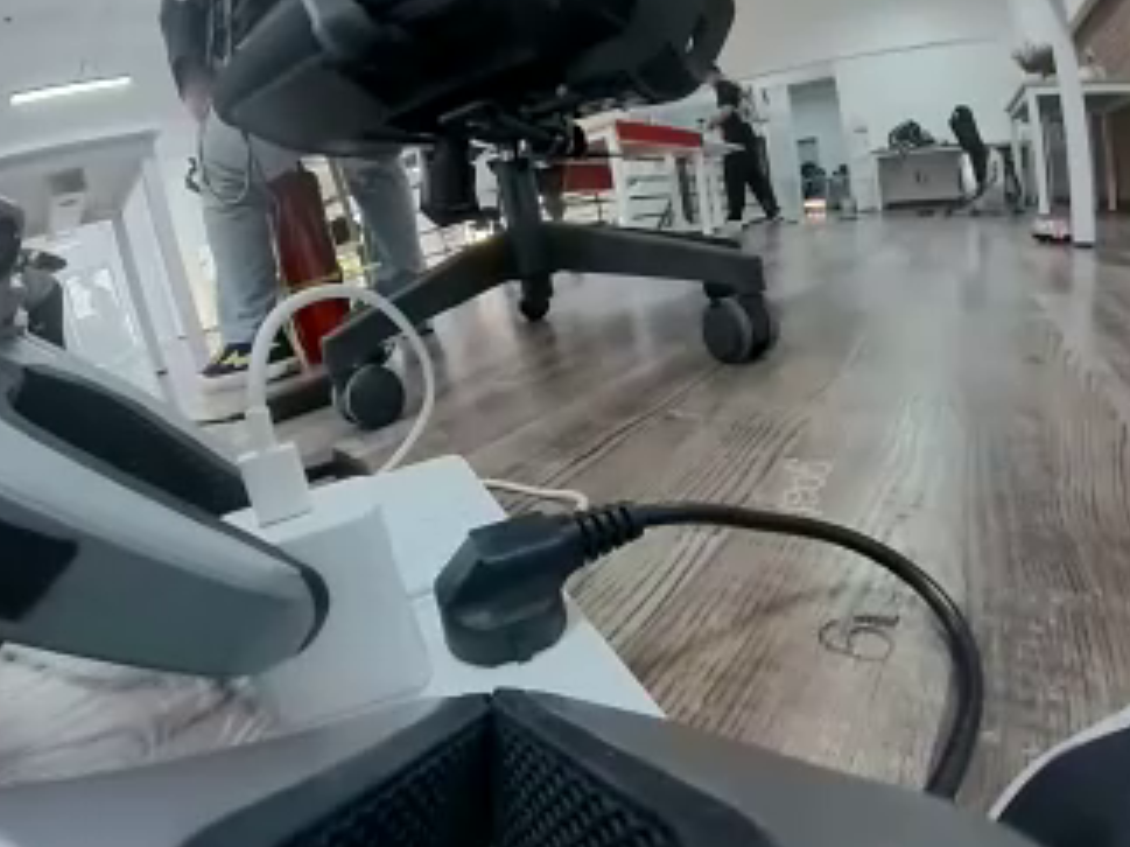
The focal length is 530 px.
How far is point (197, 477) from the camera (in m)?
0.14
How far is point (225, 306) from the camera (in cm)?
94.9
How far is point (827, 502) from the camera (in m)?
0.22
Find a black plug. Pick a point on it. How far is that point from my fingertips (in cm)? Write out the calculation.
Where the fingertips would meet: at (468, 688), depth ≈ 10.7 cm
Black plug: at (498, 593), depth ≈ 13.2 cm
Ahead = object depth - fingertip depth = 13.2 - 10.7 = 2.5 cm
Right of the fingertips ≈ 0.6 cm
Down from the fingertips ≈ -1.4 cm
Straight-line distance = sqrt(ahead^2 + right^2 + down^2) = sqrt(2.5^2 + 0.6^2 + (-1.4)^2) = 2.9 cm
